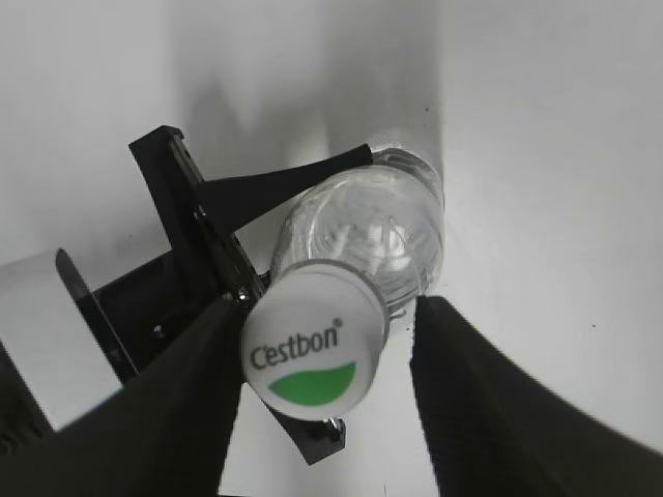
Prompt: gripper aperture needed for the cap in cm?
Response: 3.2cm

